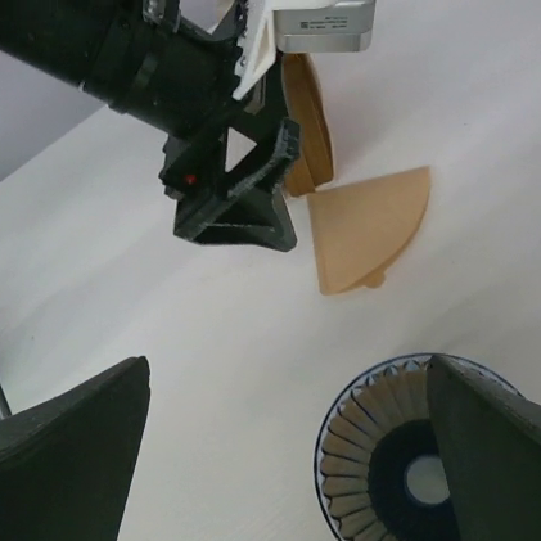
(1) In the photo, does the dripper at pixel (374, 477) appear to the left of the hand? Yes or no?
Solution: no
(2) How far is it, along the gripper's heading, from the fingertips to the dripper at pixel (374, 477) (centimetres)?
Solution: about 2.2 cm
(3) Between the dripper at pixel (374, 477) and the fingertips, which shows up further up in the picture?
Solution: the fingertips
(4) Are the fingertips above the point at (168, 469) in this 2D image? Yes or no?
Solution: yes
